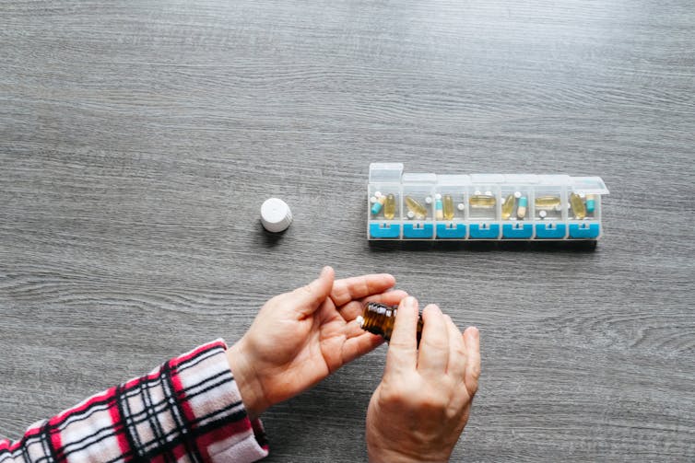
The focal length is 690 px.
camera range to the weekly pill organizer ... 24.8 inches
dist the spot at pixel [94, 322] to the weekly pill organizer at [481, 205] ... 14.5 inches
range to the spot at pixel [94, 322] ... 24.6 inches
